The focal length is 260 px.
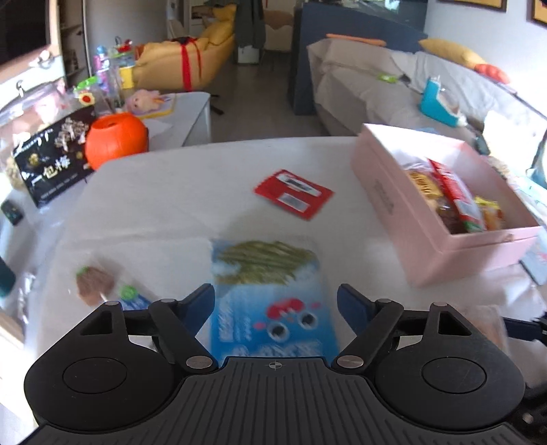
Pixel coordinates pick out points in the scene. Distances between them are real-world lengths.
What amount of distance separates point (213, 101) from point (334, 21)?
123.7cm

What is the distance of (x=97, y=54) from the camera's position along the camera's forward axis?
191.2 cm

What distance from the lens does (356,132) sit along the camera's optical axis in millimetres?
1054

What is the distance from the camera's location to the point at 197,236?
236mm

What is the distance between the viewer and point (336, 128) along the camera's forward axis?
1.332 m

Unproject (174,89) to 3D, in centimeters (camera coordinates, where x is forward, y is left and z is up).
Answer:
(146.4, 67.0, 92.0)

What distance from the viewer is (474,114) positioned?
0.884m

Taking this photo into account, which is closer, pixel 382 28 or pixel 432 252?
pixel 432 252

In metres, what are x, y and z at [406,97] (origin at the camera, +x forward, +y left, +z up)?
(0.969, -0.619, 0.598)

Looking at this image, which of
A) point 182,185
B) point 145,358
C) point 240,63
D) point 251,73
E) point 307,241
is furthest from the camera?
point 240,63

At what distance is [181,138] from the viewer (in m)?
0.646

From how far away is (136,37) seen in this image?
2581 millimetres

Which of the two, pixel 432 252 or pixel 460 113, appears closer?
pixel 432 252

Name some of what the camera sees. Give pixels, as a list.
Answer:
- blue bag (270, 290)

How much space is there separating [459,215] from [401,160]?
13.6 cm

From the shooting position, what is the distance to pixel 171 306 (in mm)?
92

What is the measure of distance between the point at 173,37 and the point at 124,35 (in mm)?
814

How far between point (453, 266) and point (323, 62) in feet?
5.092
